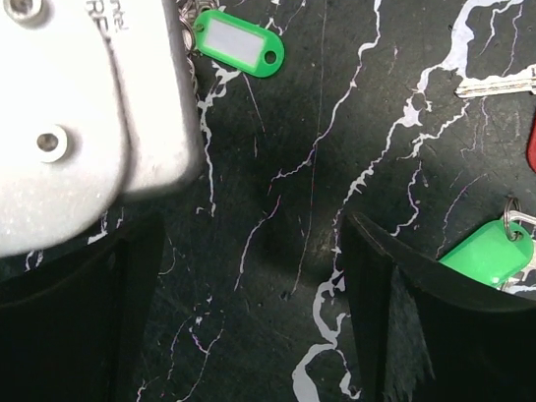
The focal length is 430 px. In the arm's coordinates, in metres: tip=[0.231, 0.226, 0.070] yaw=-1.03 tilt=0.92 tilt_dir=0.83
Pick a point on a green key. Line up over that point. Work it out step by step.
Green key: at (490, 258)
Where the gripper would land: (295, 207)
Offset right in the picture ≈ 0.083 m
Offset up in the picture ≈ -0.019 m
Picture right, in the arm's axes = (cos(yaw), sin(yaw)) = (cos(-1.03), sin(-1.03)) = (0.515, -0.857)
Picture up, in the arm's axes = (-sin(yaw), cos(yaw)) = (0.857, 0.515)
Move = offset right × picture right + offset up × picture up = 0.083 × (0.515, -0.857) + (-0.019) × (0.857, 0.515) = (0.026, -0.081) m
Goal = tip + move = (0.231, 0.226) + (0.026, -0.081) = (0.257, 0.145) m
Distance to move = √(0.026² + (-0.081)²) = 0.085 m
Lined up before the move (within 0.02 m)? 0.085 ≥ 0.02, so no
